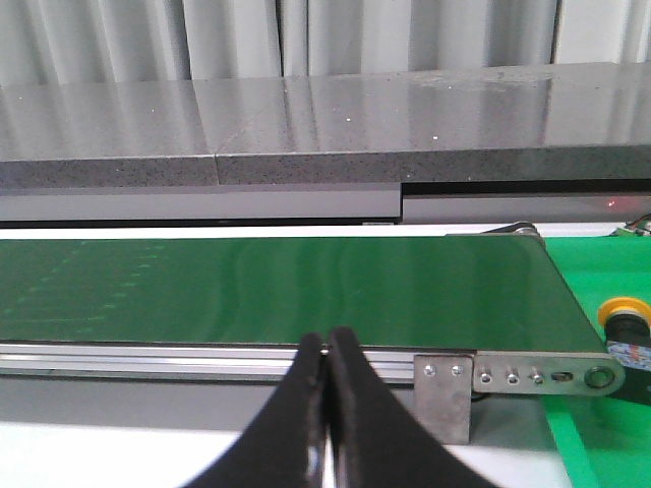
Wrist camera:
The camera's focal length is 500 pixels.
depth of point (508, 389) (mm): 295
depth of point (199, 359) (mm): 323
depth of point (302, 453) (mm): 68
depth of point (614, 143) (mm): 549
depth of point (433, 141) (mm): 599
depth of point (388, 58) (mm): 1140
